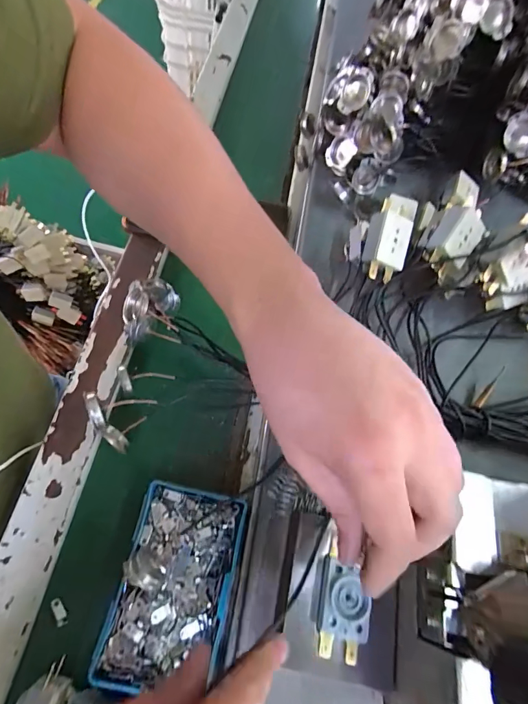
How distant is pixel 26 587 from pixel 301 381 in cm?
24.2

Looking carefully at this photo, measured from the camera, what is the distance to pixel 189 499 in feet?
0.893

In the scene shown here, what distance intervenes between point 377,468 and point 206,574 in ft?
0.573

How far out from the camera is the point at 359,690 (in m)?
0.225

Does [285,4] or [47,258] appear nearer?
[47,258]

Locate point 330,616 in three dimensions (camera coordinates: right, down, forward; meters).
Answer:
(0.038, 0.149, 0.211)

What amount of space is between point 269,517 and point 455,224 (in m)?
0.248

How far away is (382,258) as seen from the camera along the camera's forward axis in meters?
0.280

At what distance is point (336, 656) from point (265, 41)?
46.34 inches

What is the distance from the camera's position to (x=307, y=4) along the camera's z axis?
770mm

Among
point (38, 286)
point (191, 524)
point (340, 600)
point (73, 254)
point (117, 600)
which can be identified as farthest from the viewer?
point (73, 254)

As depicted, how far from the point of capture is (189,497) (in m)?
0.273

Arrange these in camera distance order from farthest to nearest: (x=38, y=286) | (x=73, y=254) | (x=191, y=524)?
(x=73, y=254)
(x=38, y=286)
(x=191, y=524)

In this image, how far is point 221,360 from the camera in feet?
0.999

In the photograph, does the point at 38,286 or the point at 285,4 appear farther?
the point at 285,4

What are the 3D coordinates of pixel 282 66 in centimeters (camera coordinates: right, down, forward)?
(4.7, -73.6, 96.7)

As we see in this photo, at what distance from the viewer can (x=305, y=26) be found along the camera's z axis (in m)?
0.822

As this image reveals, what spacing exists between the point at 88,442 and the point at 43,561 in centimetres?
8.1

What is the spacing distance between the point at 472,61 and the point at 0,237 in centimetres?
75.9

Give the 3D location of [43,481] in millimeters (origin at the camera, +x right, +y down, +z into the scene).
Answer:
(-163, 95, 276)

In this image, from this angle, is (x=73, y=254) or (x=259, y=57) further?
(x=259, y=57)

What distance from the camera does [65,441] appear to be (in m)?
0.291

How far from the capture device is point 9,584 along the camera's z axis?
0.248m
